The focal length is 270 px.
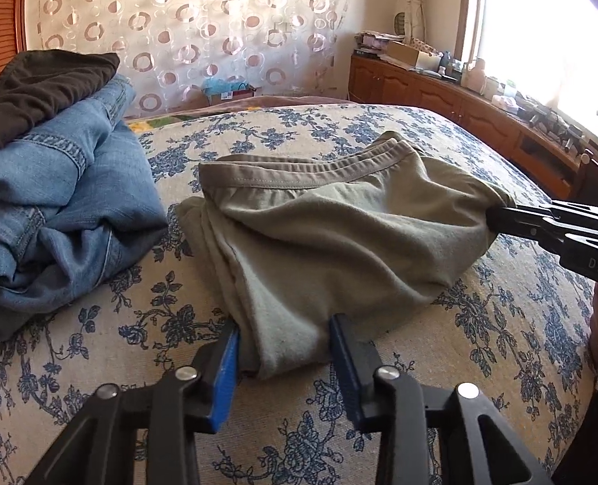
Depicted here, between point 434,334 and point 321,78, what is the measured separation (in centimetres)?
220.0

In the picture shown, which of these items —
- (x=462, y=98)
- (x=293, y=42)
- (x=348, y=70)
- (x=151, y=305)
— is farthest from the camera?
(x=348, y=70)

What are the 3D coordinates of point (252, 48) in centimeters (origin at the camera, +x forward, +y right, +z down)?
(156.0, -31.5, -139.0)

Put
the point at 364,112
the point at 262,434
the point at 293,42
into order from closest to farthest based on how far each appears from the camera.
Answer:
the point at 262,434
the point at 364,112
the point at 293,42

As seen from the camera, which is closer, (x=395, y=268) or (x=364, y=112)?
(x=395, y=268)

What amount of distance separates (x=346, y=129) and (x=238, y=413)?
0.317 m

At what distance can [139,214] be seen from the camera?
0.151m

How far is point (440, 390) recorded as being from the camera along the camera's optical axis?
6.8cm

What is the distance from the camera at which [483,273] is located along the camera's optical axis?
6.33 inches

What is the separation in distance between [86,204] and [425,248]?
0.197 m

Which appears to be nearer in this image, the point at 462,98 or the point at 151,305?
the point at 151,305

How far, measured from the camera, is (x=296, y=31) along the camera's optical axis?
1543 mm

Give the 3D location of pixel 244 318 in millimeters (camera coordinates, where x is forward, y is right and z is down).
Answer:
(110, -23, 32)

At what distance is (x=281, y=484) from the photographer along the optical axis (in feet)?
0.245

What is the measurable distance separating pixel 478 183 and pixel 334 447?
18.1 centimetres

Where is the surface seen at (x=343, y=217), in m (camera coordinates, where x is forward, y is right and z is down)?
(0.132, 0.022, -0.012)

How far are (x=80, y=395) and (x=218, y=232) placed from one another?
0.114m

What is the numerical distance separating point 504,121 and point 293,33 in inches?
59.25

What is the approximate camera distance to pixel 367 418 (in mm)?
61

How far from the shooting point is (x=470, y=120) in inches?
44.71

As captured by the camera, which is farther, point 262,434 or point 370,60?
point 370,60

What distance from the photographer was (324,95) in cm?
198.0

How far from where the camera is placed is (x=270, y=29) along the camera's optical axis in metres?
1.487
